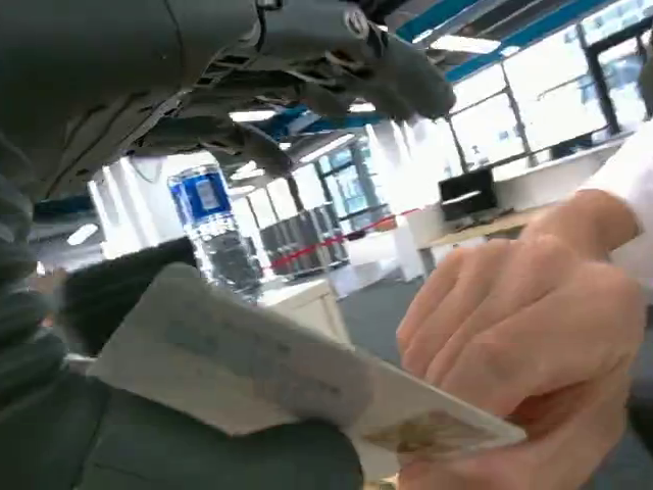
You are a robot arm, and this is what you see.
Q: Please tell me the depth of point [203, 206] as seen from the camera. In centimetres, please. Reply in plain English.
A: In this image, the depth of point [203, 206] is roughly 52cm.
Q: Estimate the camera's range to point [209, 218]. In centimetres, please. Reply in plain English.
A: From the viewpoint of this photo, point [209, 218] is 52cm away.
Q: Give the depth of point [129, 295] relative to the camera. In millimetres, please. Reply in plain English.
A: Looking through the camera, point [129, 295] is about 554mm away.
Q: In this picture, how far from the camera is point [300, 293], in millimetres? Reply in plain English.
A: The camera is separated from point [300, 293] by 539mm.
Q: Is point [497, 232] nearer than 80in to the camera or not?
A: no
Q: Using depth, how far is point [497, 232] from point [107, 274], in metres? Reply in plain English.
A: Going straight from point [497, 232] to point [107, 274] covers 2.55m.
